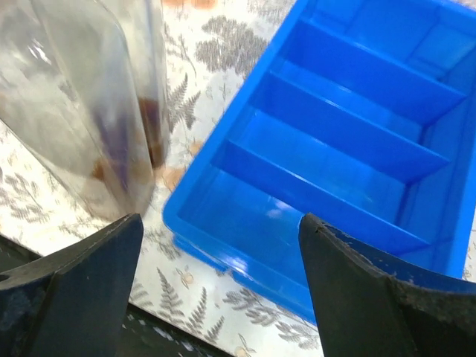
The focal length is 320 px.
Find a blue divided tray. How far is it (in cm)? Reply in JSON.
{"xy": [348, 139], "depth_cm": 31.3}
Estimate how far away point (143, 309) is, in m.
0.264
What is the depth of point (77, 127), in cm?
14.8
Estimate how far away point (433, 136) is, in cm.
33.1
